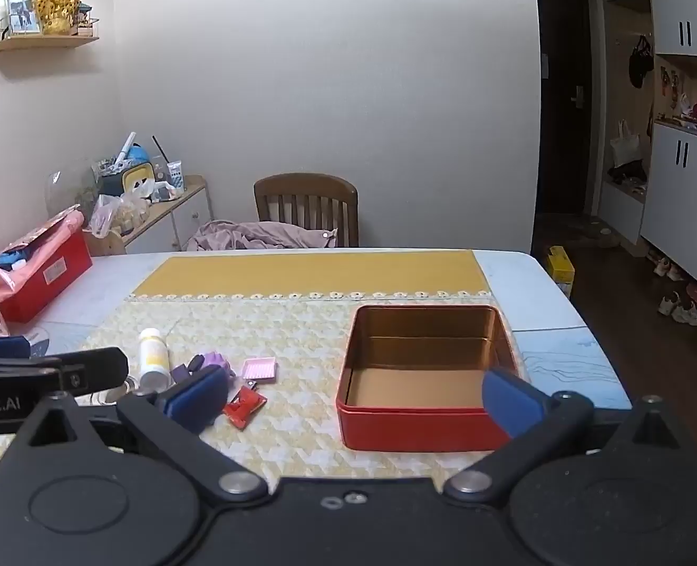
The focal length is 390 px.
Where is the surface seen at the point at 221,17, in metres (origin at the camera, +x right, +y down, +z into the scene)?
(-0.474, -0.972, 1.148)

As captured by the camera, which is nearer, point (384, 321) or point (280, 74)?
point (384, 321)

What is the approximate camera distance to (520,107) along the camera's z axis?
1.230 meters

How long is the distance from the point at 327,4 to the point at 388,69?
0.329 m

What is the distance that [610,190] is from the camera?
8.258ft

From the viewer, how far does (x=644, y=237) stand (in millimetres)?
2121

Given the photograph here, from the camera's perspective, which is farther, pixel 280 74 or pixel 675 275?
pixel 675 275

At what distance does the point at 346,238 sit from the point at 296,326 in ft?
2.517

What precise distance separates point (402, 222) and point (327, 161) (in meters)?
0.365

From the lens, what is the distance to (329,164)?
1396 millimetres

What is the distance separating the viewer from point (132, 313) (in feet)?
2.142

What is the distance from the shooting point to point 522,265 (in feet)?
2.315

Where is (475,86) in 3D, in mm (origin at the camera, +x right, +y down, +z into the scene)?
(448, -695, 1215)

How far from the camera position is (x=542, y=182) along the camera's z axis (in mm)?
2802

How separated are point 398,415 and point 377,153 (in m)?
1.179

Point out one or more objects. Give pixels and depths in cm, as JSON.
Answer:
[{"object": "red tin", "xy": [421, 376], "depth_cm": 47.5}]

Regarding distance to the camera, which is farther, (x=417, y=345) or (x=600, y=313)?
(x=600, y=313)

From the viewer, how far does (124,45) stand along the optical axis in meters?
1.185
